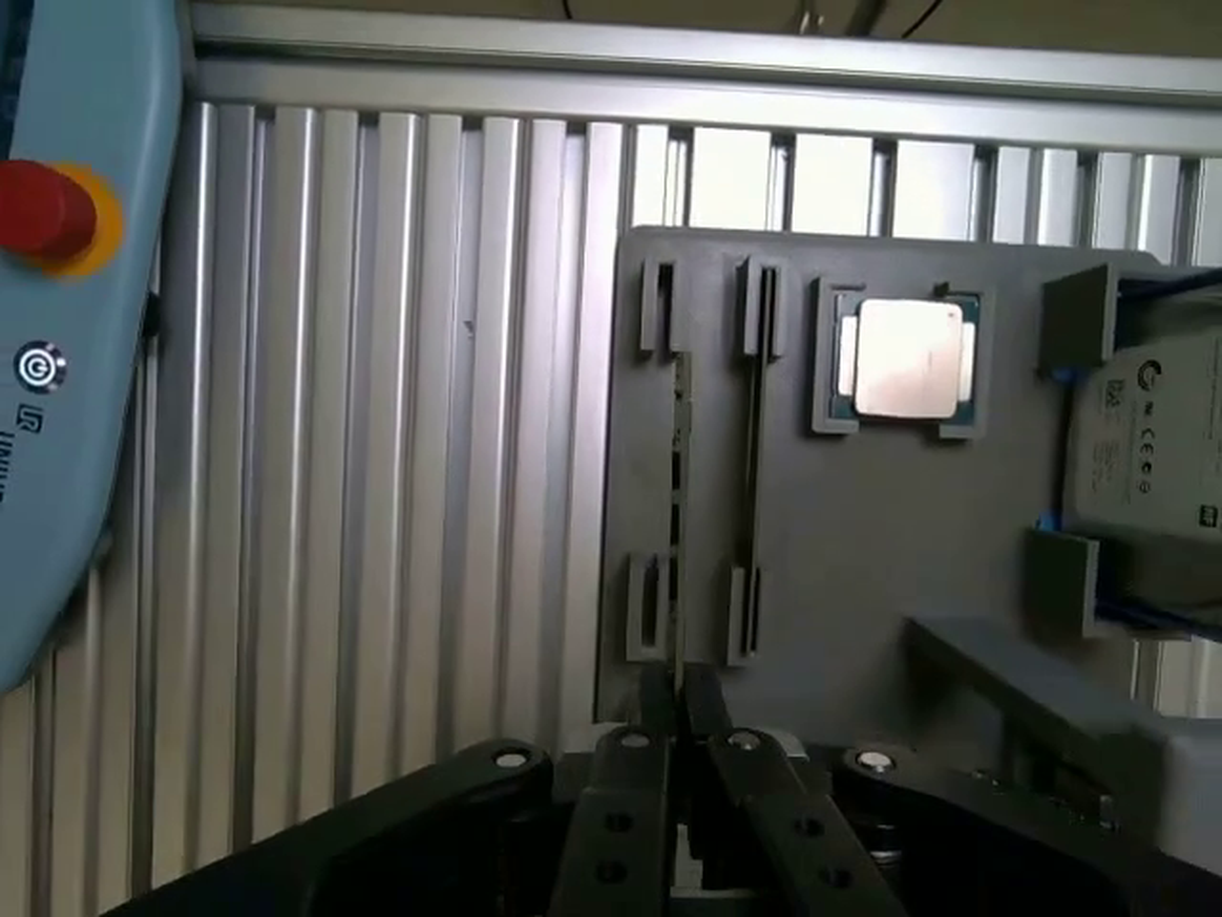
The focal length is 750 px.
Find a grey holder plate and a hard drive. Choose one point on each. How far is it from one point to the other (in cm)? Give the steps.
Grey holder plate: pixel (860, 554), depth ≈ 28.7 cm
Hard drive: pixel (1146, 440), depth ≈ 23.9 cm
Offset in the image plane ≈ 8.8 cm
Depth offset = 28.7 - 23.9 = 4.8 cm
Distance = √(offset in the image plane² + depth offset²) = √(8.8² + 4.8²) = 10.0 cm
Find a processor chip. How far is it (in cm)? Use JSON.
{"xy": [913, 360], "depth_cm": 27.1}
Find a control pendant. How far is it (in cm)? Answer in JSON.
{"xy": [58, 287], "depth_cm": 24.7}
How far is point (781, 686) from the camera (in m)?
0.288
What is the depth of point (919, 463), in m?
0.285
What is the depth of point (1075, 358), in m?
0.262
